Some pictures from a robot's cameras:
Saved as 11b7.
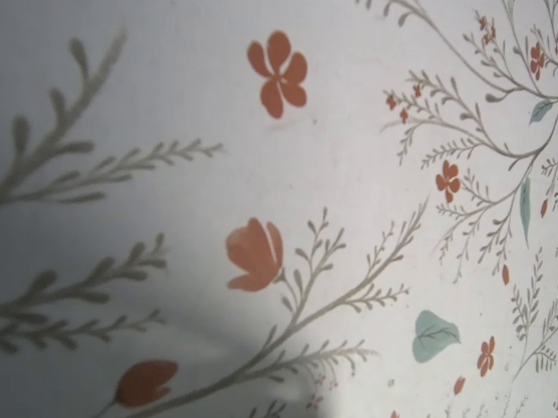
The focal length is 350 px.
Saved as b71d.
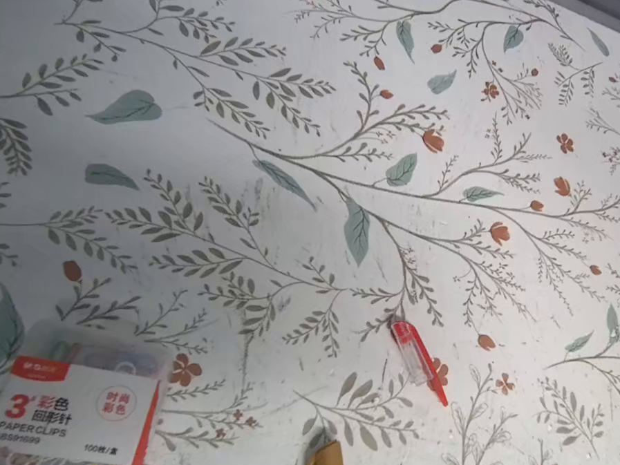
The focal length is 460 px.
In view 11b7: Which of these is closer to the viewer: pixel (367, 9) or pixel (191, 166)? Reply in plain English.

Should be pixel (191, 166).

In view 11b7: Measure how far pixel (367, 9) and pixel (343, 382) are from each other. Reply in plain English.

The distance is about 98 millimetres.

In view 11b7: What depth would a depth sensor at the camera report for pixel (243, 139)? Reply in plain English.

Looks like 82 millimetres.

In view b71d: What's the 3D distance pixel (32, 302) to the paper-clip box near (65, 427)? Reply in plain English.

Best guess: 65 millimetres.

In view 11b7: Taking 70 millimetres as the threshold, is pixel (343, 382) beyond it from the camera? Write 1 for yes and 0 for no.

1

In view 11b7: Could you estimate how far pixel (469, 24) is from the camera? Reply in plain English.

Roughly 128 millimetres from the viewpoint.

